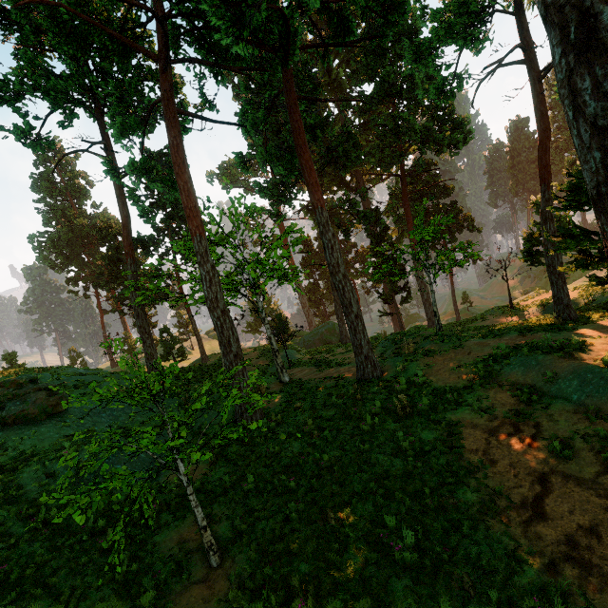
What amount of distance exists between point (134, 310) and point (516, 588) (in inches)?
1008

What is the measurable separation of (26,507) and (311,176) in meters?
16.8

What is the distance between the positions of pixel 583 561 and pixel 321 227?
13724 millimetres

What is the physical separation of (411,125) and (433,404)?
27895mm

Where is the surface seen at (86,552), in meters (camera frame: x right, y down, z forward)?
(-5.33, 6.10, 7.46)

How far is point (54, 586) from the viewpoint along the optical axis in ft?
21.6

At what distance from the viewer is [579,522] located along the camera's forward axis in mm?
5570

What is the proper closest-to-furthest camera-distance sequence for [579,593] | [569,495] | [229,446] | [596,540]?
[579,593] < [596,540] < [569,495] < [229,446]

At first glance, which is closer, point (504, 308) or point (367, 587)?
point (367, 587)

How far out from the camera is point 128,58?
16.3 meters

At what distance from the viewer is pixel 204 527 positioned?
704cm

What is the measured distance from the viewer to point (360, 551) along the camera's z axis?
628cm

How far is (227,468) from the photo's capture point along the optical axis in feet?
36.1

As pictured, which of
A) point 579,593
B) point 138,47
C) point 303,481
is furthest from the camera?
point 138,47

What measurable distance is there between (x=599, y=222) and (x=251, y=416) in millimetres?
13739

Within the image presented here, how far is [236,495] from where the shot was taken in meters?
9.42

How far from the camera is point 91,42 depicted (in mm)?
17453

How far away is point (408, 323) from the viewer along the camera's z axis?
2623 inches

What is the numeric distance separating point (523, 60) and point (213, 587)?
24544 mm

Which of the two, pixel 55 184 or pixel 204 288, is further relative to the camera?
pixel 55 184

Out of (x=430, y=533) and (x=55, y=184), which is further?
(x=55, y=184)

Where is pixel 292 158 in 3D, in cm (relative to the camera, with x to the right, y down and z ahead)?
(-76, -929, 1938)

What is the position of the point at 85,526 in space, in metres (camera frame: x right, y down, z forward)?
(-6.07, 6.18, 8.43)
